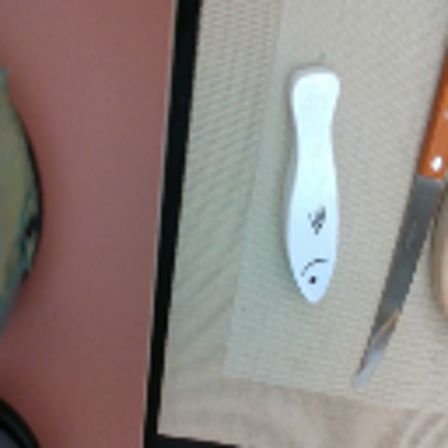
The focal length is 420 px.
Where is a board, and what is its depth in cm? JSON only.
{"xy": [264, 211], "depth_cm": 27.8}
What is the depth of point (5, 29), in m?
0.197
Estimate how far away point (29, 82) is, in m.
0.202
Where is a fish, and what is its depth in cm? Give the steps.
Location: (313, 183)
Opposite edges: (288, 185), (334, 185)
Span in pixels = 334 - 288 = 46 px
Real span: about 2.8 cm
Depth = focal length * real span / span in pixels = 420 * 2.8 / 46 = 25.6 cm
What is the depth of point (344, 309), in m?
0.298
